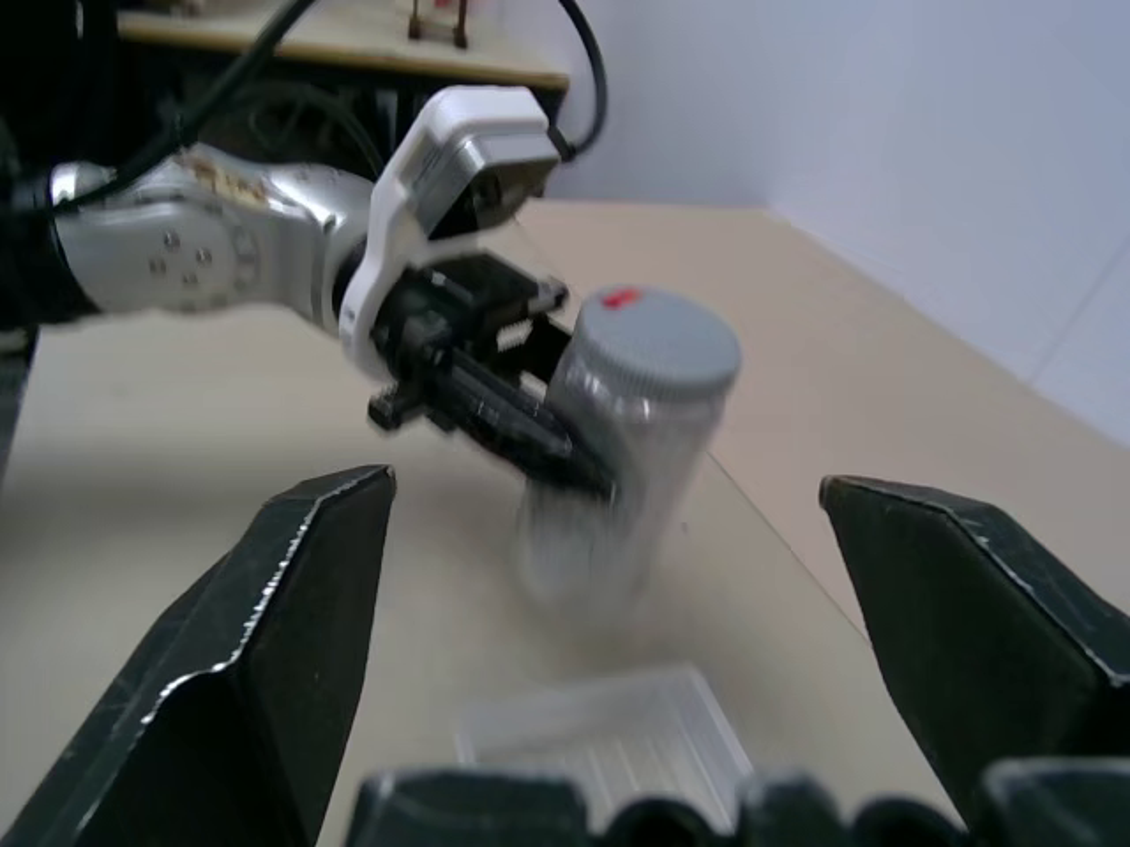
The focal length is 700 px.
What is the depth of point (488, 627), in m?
0.324
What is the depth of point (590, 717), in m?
0.296
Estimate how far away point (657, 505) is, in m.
0.246
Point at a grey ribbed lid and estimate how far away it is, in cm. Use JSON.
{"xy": [657, 344], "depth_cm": 22.6}
